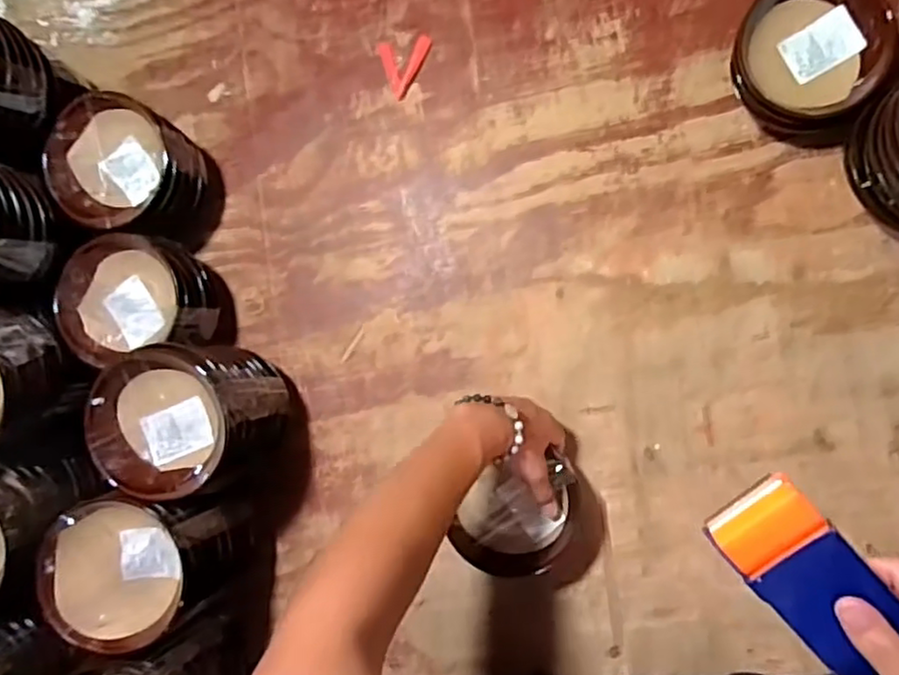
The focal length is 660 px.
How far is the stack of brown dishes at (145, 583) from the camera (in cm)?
69.0
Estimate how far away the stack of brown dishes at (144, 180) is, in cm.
75.7
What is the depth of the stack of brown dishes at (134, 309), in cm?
75.2
